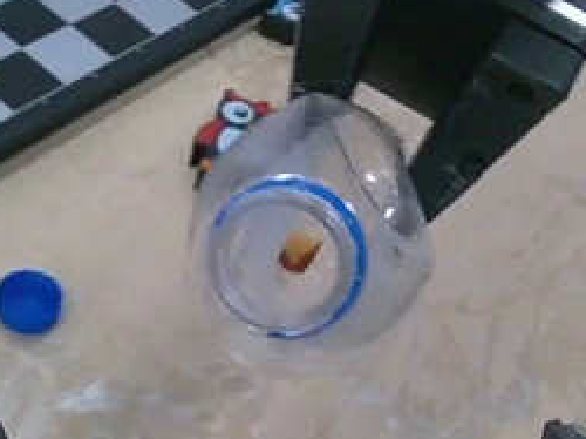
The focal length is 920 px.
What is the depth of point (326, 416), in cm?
44.2
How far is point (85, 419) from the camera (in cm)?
41.0
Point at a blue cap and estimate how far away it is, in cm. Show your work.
Position in the image: (31, 299)
Opposite edges: (29, 271), (29, 334)
Span in pixels = 334 - 271 = 63 px
True span ≈ 3.0 cm
Depth = focal length × true span / span in pixels = 920 × 3.0 / 63 = 43.8 cm
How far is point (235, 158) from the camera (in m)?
0.199
